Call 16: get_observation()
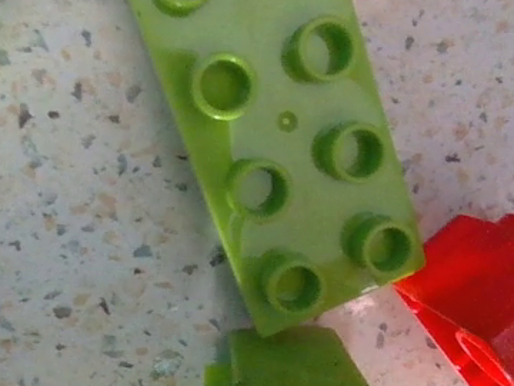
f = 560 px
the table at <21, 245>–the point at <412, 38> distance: 0.074m
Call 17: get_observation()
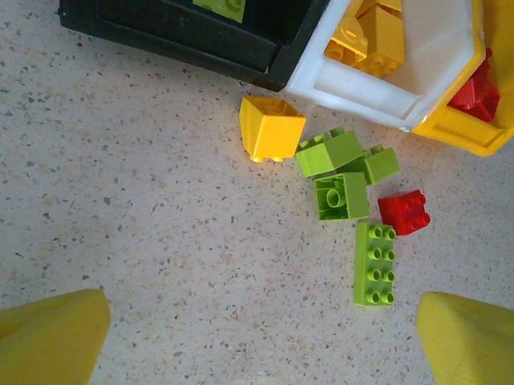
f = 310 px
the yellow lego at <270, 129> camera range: 0.189m
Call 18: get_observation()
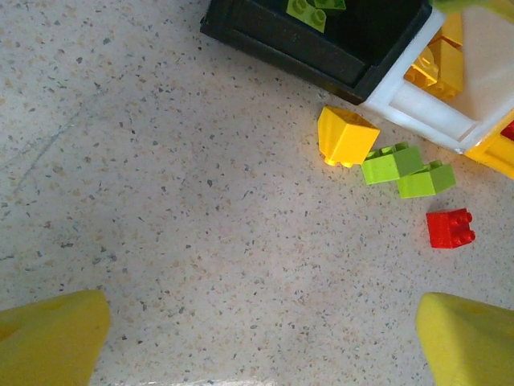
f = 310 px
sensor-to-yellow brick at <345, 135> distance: 0.212m
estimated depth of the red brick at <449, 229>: 0.265m
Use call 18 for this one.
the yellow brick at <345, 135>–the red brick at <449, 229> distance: 0.137m
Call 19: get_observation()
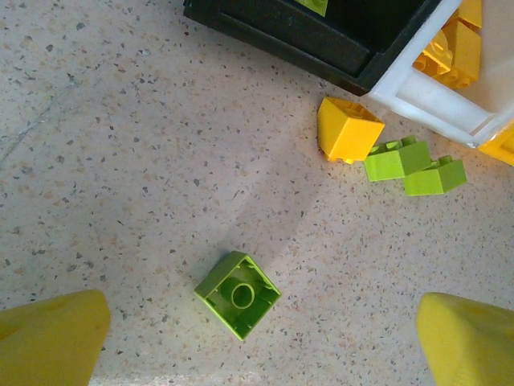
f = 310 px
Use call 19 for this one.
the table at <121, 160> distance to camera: 0.159m
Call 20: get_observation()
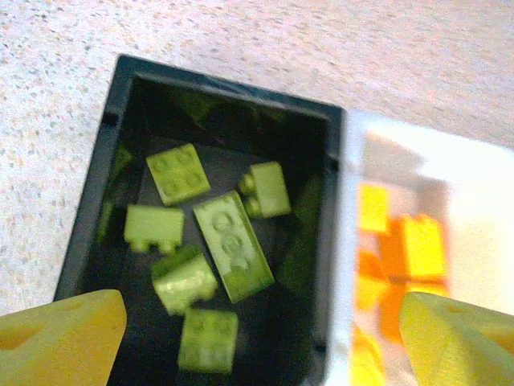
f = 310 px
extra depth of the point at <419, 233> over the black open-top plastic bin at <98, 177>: 0.081m
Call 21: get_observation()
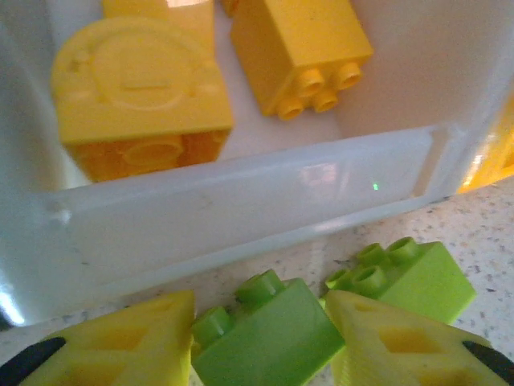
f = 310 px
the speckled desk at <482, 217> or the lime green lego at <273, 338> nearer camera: the lime green lego
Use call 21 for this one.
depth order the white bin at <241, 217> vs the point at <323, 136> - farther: the point at <323, 136>
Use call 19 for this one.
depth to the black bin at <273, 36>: 0.166m
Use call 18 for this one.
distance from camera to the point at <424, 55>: 0.222m
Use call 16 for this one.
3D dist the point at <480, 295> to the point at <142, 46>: 0.065m
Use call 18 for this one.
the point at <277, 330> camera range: 0.200m
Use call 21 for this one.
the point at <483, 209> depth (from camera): 0.144m
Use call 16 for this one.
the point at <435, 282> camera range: 0.092m
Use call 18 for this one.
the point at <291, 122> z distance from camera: 0.224m
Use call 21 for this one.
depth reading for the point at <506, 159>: 0.098m
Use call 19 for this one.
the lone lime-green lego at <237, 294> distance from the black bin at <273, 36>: 0.139m
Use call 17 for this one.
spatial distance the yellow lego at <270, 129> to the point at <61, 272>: 0.135m
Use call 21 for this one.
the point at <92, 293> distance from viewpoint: 0.062m
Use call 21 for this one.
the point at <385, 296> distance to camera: 0.085m
